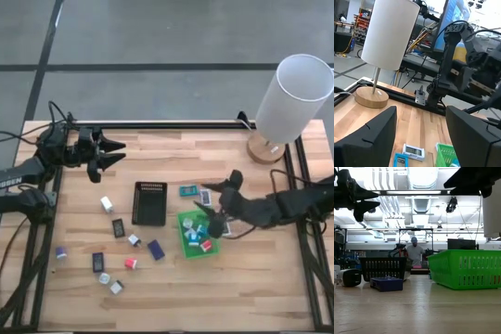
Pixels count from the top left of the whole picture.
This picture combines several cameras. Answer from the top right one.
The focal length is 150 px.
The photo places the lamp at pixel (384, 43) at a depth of 503 millimeters.
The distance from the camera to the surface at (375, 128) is 69 millimeters.
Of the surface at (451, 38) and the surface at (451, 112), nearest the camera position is the surface at (451, 112).
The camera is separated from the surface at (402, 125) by 534 millimeters.
